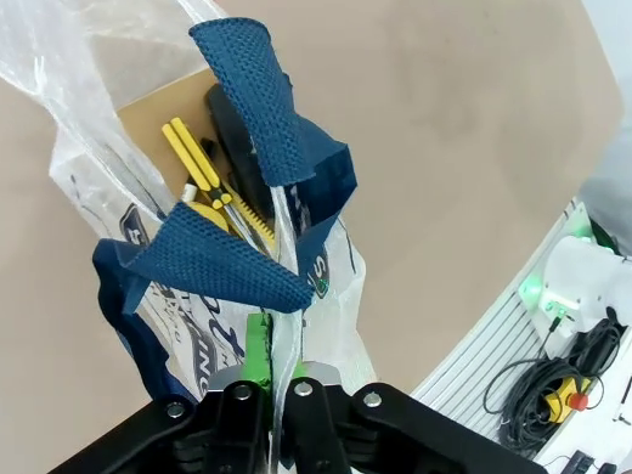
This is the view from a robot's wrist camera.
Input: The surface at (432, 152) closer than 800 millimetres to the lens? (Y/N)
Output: Y
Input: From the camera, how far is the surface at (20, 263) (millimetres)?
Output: 323 millimetres
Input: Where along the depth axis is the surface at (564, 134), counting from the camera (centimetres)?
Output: 51.6 centimetres
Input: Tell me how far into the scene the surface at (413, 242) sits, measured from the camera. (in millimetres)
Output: 455 millimetres
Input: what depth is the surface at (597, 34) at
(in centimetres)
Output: 52.6 centimetres
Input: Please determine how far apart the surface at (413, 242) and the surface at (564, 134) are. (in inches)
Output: 11.0 inches
